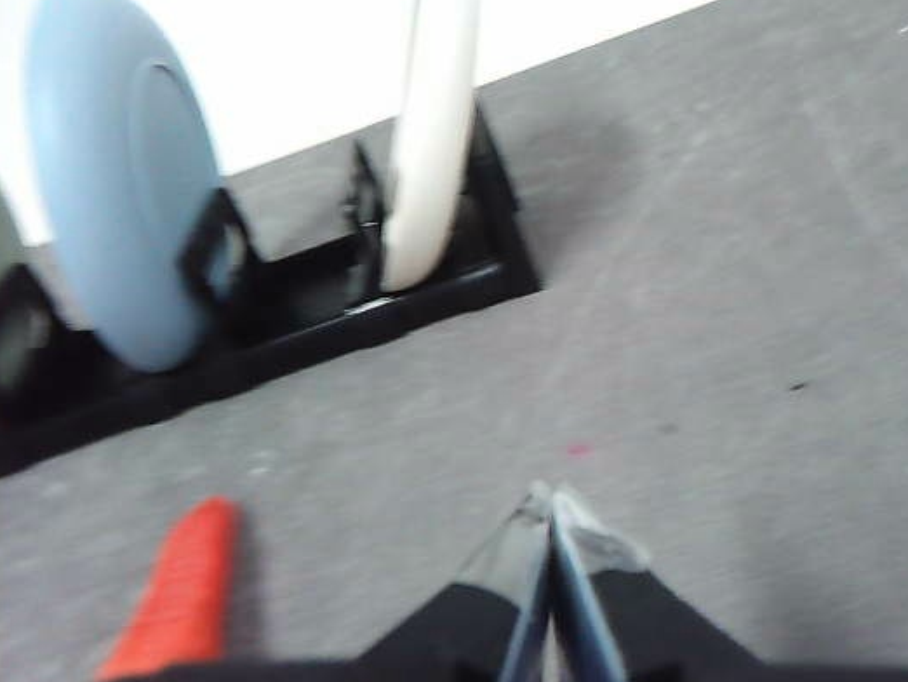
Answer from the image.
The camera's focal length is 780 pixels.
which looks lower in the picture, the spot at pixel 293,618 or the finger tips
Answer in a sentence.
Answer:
In the picture, the spot at pixel 293,618 appears lower than the finger tips.
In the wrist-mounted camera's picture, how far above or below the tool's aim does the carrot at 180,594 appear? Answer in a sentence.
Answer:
To bring the jaws onto the carrot at 180,594 vertically in the wrist view, the gripper should travel 11.7 cm down.
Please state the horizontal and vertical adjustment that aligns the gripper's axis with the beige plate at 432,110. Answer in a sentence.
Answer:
The gripper is lined up with the beige plate at 432,110 once it moves 5.2 cm to the left and 5.0 cm up.
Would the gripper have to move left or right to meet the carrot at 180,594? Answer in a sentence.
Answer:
From the hand's current position, the carrot at 180,594 is to the left.
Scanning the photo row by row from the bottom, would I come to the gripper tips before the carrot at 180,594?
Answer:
No.
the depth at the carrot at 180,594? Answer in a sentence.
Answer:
The camera sees the carrot at 180,594 at a depth of 29.6 cm.
